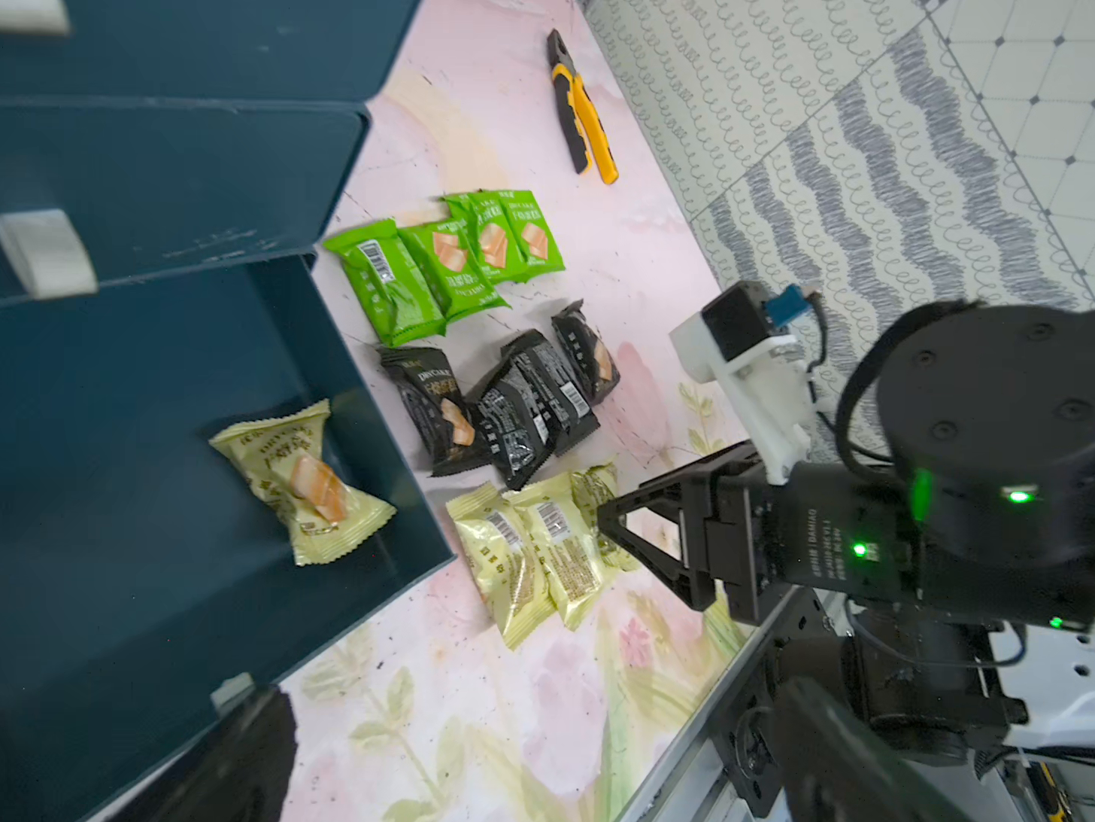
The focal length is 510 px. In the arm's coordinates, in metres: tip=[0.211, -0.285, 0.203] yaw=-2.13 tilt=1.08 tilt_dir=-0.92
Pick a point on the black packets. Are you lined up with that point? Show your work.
Black packets: at (520, 407)
Where the gripper would land if it went straight down: (312, 720)
Error right in the image ≈ 0.085 m
Error up in the image ≈ 0.162 m
Image right, in the arm's axes = (cos(yaw), sin(yaw)) = (cos(-2.13), sin(-2.13)) = (-0.531, -0.848)
Image up, in the arm's axes = (-sin(yaw), cos(yaw)) = (0.848, -0.531)
Move = error right * image right + error up * image up = 0.085 * (-0.531, -0.848) + 0.162 * (0.848, -0.531) = (0.092, -0.158) m
New position = tip + move = (0.211, -0.285) + (0.092, -0.158) = (0.303, -0.443) m
Distance to move = sqrt(0.092^2 + (-0.158)^2) = 0.183 m
Lined up (within 0.02 m)? 0.183 >= 0.02, so no
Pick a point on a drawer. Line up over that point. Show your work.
Drawer: at (57, 533)
Where the gripper would land if it went straight down: (312, 720)
Error right in the image ≈ -0.110 m
Error up in the image ≈ 0.061 m
Image right, in the arm's axes = (cos(yaw), sin(yaw)) = (cos(-2.13), sin(-2.13)) = (-0.531, -0.848)
Image up, in the arm's axes = (-sin(yaw), cos(yaw)) = (0.848, -0.531)
Move = error right * image right + error up * image up = -0.110 * (-0.531, -0.848) + 0.061 * (0.848, -0.531) = (0.110, 0.061) m
New position = tip + move = (0.211, -0.285) + (0.110, 0.061) = (0.321, -0.224) m
Distance to move = sqrt(0.110^2 + 0.061^2) = 0.126 m
Lined up already (within 0.02 m)? 0.126 >= 0.02, so no
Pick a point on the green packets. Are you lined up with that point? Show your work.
Green packets: at (448, 251)
Where the gripper would land if it went straight down: (312, 720)
Error right in the image ≈ 0.031 m
Error up in the image ≈ 0.269 m
Image right, in the arm's axes = (cos(yaw), sin(yaw)) = (cos(-2.13), sin(-2.13)) = (-0.531, -0.848)
Image up, in the arm's axes = (-sin(yaw), cos(yaw)) = (0.848, -0.531)
Move = error right * image right + error up * image up = 0.031 * (-0.531, -0.848) + 0.269 * (0.848, -0.531) = (0.212, -0.169) m
New position = tip + move = (0.211, -0.285) + (0.212, -0.169) = (0.423, -0.454) m
Distance to move = sqrt(0.212^2 + (-0.169)^2) = 0.271 m
Lined up (within 0.02 m)? 0.271 >= 0.02, so no
